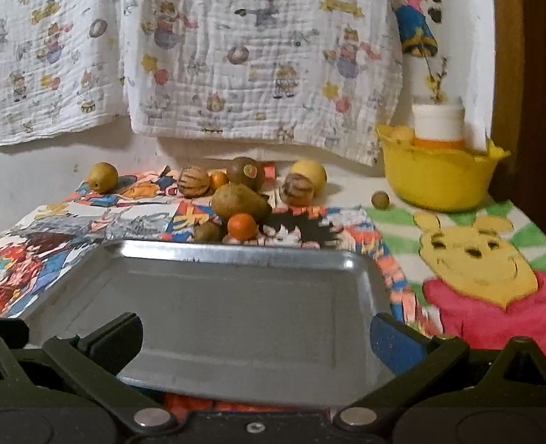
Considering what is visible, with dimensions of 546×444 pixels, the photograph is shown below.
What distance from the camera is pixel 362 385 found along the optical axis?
0.670 feet

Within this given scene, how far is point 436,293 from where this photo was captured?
29.9 cm

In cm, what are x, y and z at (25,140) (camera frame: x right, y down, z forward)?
(-52.4, -17.9, 60.1)

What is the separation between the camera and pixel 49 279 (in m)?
0.328

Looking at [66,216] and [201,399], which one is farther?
[66,216]

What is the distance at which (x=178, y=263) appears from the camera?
1.182 ft

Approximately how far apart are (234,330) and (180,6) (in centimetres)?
51.2

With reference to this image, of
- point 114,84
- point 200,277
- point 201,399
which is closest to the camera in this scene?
point 201,399

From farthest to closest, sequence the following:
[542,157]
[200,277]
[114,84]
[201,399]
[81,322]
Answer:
[114,84], [542,157], [200,277], [81,322], [201,399]

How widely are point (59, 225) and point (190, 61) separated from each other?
0.333 metres

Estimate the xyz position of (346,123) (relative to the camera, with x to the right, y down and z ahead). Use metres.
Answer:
(0.123, -0.165, 0.566)

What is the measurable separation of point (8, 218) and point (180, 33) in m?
0.617

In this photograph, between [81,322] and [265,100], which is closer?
[81,322]

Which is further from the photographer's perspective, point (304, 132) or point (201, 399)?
point (304, 132)

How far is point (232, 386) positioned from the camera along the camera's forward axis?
7.81 inches

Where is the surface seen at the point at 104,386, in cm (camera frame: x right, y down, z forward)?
(-3.4, 3.4, 6.1)

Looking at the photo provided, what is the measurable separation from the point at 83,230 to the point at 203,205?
183 mm

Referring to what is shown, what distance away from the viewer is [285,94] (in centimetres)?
55.8

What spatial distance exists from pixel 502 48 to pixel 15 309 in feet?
2.488

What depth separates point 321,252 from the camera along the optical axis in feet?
1.169

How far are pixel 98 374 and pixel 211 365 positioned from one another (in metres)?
0.180

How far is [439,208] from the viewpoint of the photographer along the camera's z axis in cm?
46.9

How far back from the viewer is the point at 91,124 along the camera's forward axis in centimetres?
56.2
